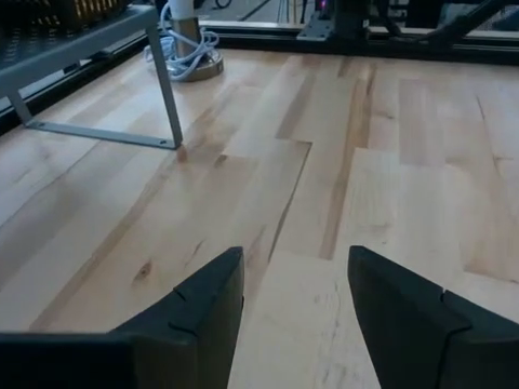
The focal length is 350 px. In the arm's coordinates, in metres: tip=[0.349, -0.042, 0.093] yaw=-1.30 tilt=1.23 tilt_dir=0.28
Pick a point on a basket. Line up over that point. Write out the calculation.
Basket: at (14, 16)
Going straight down, the gripper lands: below the image
Error right in the image ~ -0.172 m
Error up in the image ~ 0.173 m
Image right, in the arm's axes = (cos(yaw), sin(yaw)) = (cos(-1.30), sin(-1.30)) = (0.267, -0.964)
Image up, in the arm's axes = (-sin(yaw), cos(yaw)) = (0.964, 0.267)
Move = error right * image right + error up * image up = -0.172 * (0.267, -0.964) + 0.173 * (0.964, 0.267) = (0.121, 0.212) m
Target = tip + move = (0.349, -0.042) + (0.121, 0.212) = (0.470, 0.170) m
Distance to move = sqrt(0.121**2 + 0.212**2) = 0.244 m
Lined up before moving (within 0.02 m)? 0.244 >= 0.02, so no
